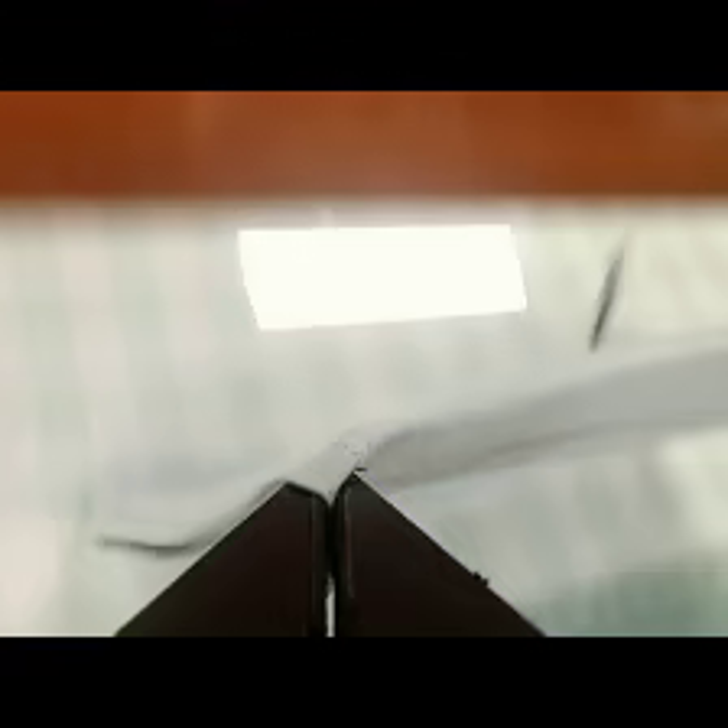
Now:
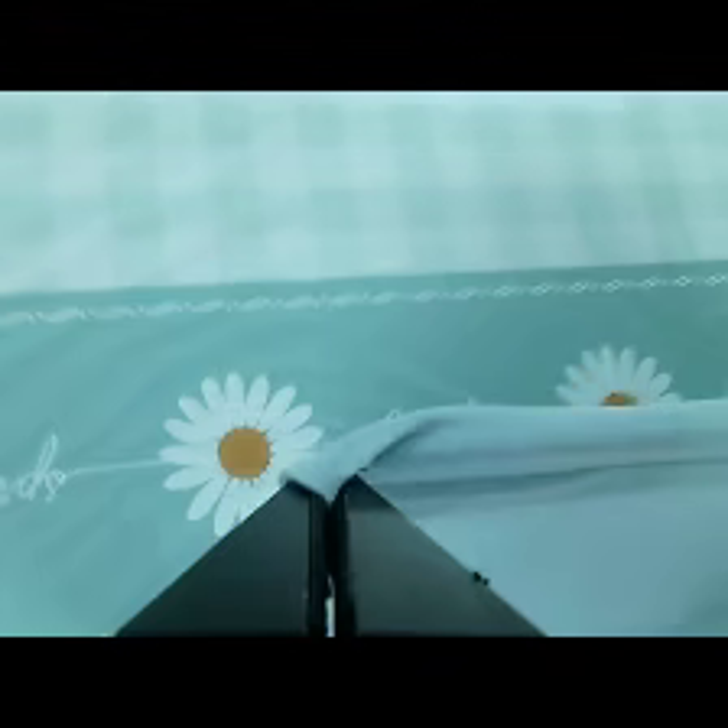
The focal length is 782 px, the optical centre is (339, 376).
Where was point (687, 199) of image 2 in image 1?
[617, 479]
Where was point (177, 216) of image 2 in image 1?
[118, 577]
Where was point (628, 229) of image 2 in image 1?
[572, 517]
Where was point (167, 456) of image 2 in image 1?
out of view
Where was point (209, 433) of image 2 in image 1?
out of view
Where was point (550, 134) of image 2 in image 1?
[481, 433]
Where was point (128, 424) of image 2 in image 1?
out of view
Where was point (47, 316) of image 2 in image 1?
out of view
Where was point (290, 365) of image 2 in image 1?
out of view
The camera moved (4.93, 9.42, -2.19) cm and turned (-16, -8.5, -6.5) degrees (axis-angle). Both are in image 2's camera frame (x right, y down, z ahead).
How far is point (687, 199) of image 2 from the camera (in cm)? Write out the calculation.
Match in image 1: (617, 479)
Lens distortion: small
Corrected for the turn = (617, 479) rotated by (16, 8.5, 6.5) degrees = (753, 299)
Disparity in y = 299 - 199 = 100 px
Pixels from centre = 299 - 376 = -77 px
Depth = (focal length · move down - pixels from centre · move ahead) / disparity = (782 · 9.42 - (-77) · (-2.19)) / 100 = (7366.44 - 168.63) / 100 = 7197.81 / 100 = 72.0 cm
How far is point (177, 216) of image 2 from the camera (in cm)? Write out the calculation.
Match in image 1: (118, 577)
Lens distortion: small
Corrected for the turn = (118, 577) rotated by (16, 8.5, 6.5) degrees = (236, 334)
Disparity in y = 334 - 216 = 118 px
Pixels from centre = 334 - 376 = -42 px
Depth = (focal length · move down - pixels from centre · move ahead) / disparity = (782 · 9.42 - (-42) · (-2.19)) / 118 = (7366.44 - 91.98) / 118 = 7274.46 / 118 = 61.6 cm
